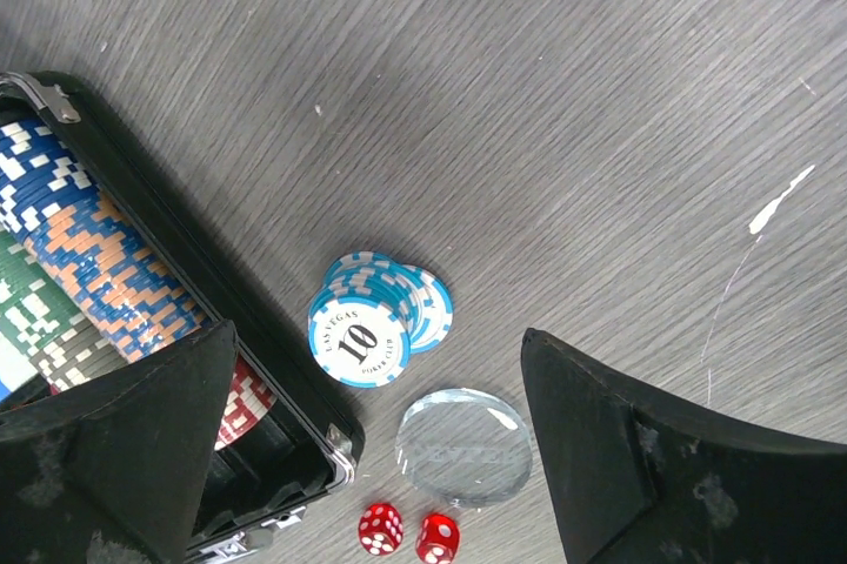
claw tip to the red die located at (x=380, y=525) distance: 15.1 centimetres.
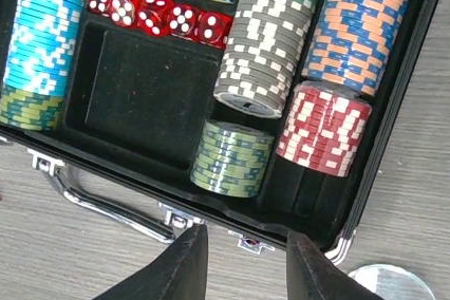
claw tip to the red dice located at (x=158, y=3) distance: 17.9 centimetres.
